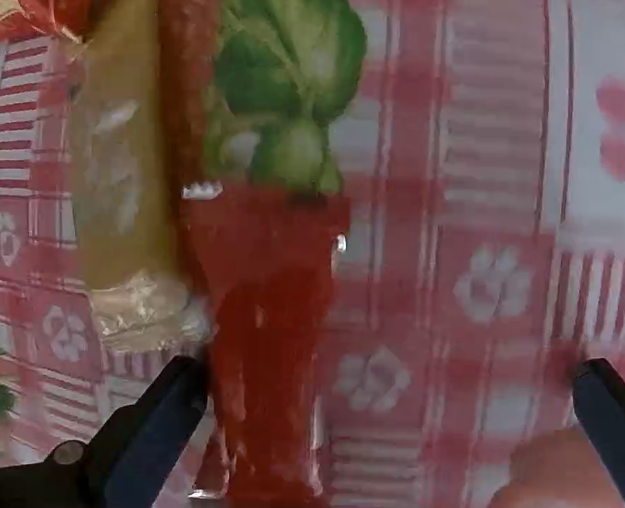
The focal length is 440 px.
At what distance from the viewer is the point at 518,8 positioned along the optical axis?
9.5 cm

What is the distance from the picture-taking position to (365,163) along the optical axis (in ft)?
0.348

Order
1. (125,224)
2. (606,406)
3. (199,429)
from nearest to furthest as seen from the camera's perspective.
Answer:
(606,406) < (125,224) < (199,429)

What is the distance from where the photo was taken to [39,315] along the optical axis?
130 mm

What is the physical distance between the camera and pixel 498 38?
0.318ft

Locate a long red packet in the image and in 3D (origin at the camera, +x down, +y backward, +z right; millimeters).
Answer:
(270,337), at (18, -94, -9)

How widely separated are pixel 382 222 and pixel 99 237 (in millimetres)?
71

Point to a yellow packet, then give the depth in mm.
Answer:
(122,168), 99 mm

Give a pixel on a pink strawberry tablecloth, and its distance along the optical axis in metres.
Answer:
(526, 189), 0.100 metres

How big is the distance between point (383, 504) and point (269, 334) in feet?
0.219

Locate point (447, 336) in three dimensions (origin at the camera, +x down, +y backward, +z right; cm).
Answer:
(2.1, -10.7, 3.4)

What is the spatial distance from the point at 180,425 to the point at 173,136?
7.4 cm

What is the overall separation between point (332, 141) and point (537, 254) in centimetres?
6.0

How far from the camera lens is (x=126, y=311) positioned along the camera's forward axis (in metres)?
0.102

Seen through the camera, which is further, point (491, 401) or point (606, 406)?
point (491, 401)

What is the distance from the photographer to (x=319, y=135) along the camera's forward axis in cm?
10.7

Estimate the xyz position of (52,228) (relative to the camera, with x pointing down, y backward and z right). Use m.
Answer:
(-0.007, -0.125, -0.085)

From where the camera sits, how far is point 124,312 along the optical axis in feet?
0.334

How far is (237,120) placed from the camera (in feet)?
0.362
